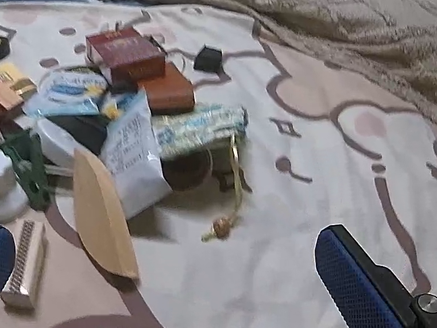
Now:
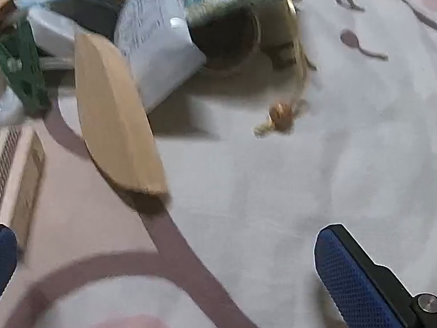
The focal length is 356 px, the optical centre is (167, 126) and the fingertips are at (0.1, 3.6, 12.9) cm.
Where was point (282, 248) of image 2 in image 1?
[216, 318]
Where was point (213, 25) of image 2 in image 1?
[179, 160]
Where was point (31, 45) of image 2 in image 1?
[40, 154]
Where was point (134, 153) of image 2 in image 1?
[118, 250]
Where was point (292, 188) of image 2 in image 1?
[225, 278]
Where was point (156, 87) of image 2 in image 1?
[134, 203]
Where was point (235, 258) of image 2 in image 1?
[184, 323]
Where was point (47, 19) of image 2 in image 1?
[50, 132]
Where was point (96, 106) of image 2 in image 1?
[90, 212]
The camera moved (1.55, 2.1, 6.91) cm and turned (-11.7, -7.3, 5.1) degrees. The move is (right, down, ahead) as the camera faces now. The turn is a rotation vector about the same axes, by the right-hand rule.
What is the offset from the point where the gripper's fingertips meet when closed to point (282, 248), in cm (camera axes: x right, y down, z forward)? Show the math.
Match in image 1: (216, 318)
Lens distortion: too large to triangulate
Estimated depth ~ 12.8 cm
Right of the camera ~ 4.5 cm
Down from the camera ~ 4.8 cm
Offset = (right, down, depth) - fingertips = (4.5, 4.8, 12.8) - (0.1, 3.6, 12.9) = (4.4, 1.2, -0.1) cm
If I closed now, would that point be between the fingertips? maybe
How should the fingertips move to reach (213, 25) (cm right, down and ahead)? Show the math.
Match in image 1: (179, 160)
Lens distortion: small
Corrected for the turn = (179, 160) rotated by (11.7, 7.3, -5.1) degrees = (225, 84)
Shift in y = 84 - 25 = 59 px
Pixels from centre = 84 - 126 = -42 px
Depth = (focal length * move down - pixels from centre * move ahead) / shift = (356 * 2.1 - (-42) * 6.91) / 59 = (747.6 - (-290.22)) / 59 = 1037.82 / 59 = 17.6 cm
Right of the camera ~ 2.4 cm
Down from the camera ~ -5.2 cm
Offset = (right, down, depth) - fingertips = (2.4, -5.2, 17.6) - (0.1, 3.6, 12.9) = (2.3, -8.8, 4.7) cm
If I closed now, would that point be between the fingertips? no
